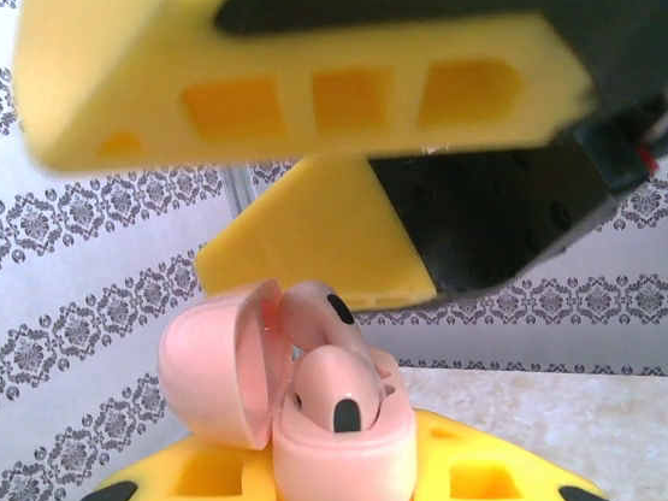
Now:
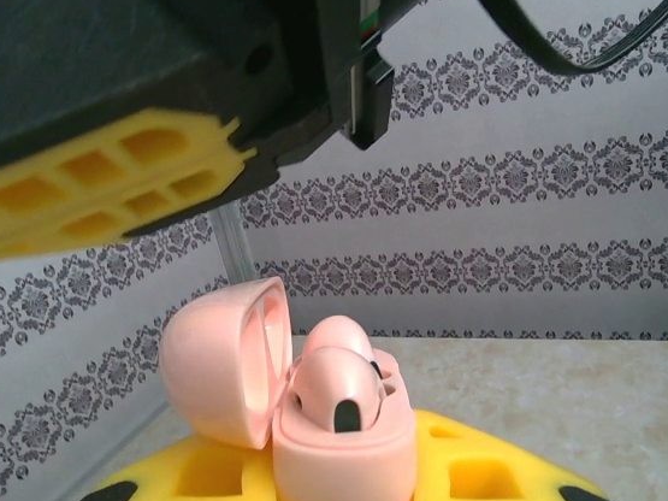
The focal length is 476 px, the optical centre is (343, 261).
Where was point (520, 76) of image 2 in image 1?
hidden
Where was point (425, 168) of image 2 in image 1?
hidden
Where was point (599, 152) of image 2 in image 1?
hidden
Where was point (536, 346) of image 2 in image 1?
[564, 380]
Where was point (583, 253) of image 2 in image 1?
[611, 287]
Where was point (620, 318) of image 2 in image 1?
[651, 353]
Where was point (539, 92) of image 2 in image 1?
hidden
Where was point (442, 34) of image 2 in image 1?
hidden
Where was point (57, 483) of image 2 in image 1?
hidden
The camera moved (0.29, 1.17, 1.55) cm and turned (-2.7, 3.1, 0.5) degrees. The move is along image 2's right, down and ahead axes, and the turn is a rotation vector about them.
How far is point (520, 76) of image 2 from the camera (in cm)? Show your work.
Same point in image 1: hidden, so can't triangulate
Depth ≈ 57.7 cm
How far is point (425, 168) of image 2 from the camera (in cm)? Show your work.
Same point in image 1: hidden, so can't triangulate
Depth ≈ 66.8 cm
